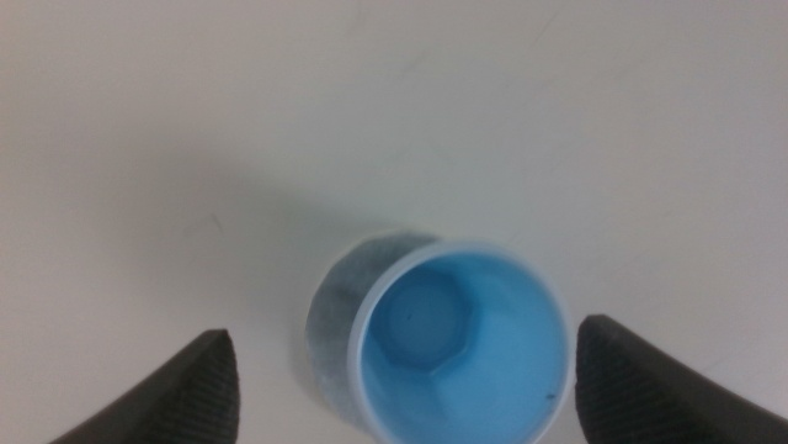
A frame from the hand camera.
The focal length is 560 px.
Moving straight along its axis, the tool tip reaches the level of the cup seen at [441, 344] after 11 cm.
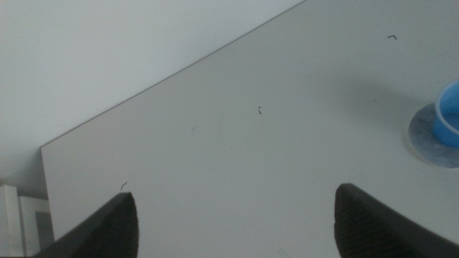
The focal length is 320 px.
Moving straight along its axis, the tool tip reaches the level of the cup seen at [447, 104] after 27 cm.
